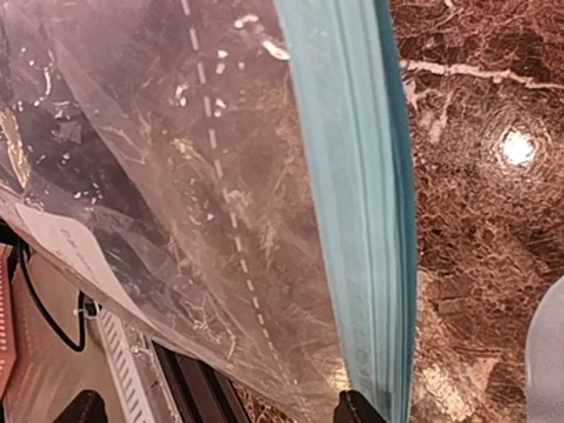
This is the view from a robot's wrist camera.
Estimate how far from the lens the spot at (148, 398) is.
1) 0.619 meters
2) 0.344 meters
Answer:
2)
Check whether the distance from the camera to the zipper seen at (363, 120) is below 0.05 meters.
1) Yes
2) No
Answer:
2)
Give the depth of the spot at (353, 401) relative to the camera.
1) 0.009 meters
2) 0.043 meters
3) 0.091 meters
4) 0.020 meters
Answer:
3)
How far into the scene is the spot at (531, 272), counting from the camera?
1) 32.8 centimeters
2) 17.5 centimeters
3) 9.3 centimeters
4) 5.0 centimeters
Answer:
2)
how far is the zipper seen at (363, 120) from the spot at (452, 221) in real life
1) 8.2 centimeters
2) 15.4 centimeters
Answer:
2)
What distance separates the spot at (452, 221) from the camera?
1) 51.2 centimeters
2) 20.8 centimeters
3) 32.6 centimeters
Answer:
2)
